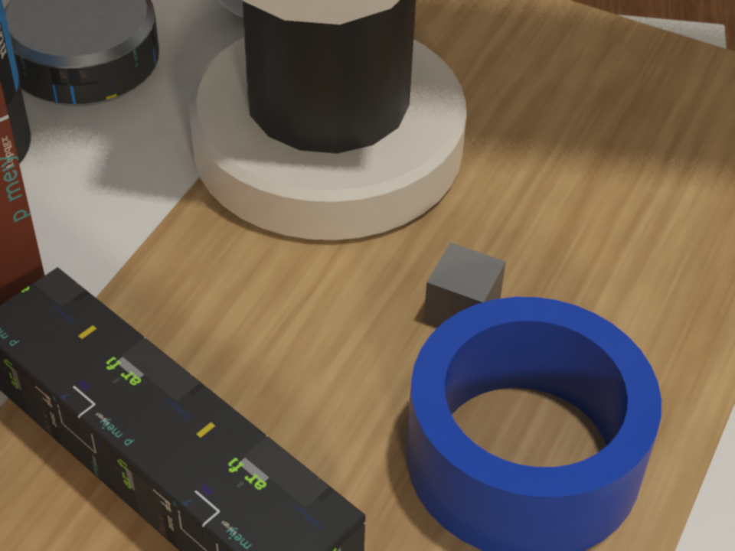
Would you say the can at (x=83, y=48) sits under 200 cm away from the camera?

yep

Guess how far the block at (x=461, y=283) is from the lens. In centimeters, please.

62.8 cm

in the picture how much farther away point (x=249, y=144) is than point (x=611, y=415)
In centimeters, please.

8.9 cm

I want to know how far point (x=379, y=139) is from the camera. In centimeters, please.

68.2 cm

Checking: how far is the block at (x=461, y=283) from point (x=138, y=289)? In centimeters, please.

15.8 cm

